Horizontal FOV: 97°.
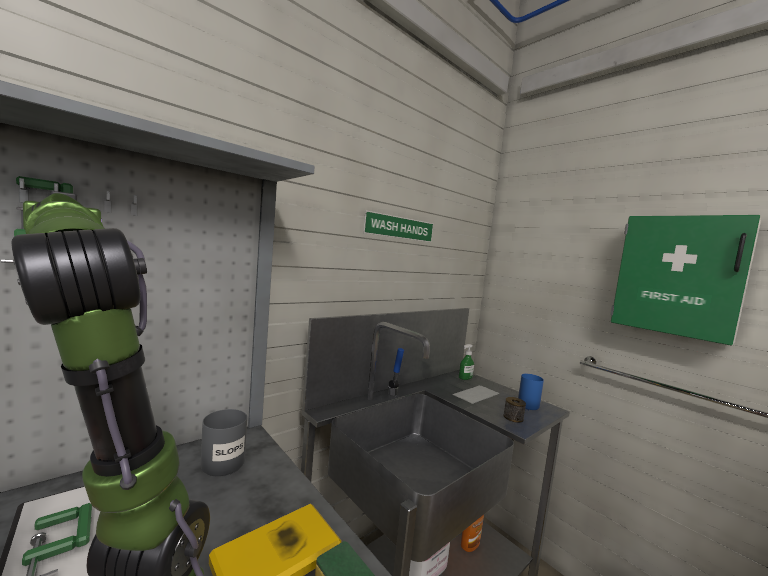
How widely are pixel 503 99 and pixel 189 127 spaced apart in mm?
1567

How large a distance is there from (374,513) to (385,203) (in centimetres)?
105.8

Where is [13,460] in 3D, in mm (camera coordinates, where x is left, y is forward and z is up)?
(762, 696, -355)

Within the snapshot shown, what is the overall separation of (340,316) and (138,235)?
631mm

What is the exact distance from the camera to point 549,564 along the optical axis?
1.659m

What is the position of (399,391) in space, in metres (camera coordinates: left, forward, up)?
(-0.064, 1.390, -0.426)

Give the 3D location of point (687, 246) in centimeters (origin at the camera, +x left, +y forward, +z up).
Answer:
(-104.5, 116.5, 14.3)

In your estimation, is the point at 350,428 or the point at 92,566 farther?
the point at 350,428

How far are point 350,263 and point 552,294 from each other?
1018 mm

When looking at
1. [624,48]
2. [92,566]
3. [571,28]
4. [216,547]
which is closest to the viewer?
[92,566]

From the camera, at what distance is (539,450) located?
5.565 ft

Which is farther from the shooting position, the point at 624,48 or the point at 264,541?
the point at 624,48

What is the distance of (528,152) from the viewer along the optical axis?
5.707ft

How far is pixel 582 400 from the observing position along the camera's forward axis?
1545mm

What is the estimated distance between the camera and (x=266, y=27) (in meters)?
0.979

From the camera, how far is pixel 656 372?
1.349 meters

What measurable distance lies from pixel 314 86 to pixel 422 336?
88.4cm

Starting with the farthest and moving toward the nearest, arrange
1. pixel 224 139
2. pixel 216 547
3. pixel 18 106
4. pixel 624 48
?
1. pixel 624 48
2. pixel 224 139
3. pixel 216 547
4. pixel 18 106

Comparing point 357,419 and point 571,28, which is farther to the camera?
point 571,28

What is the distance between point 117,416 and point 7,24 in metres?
0.887

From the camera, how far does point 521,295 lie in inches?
69.36

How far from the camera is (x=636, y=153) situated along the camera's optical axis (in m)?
1.395

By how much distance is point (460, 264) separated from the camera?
175.5 centimetres
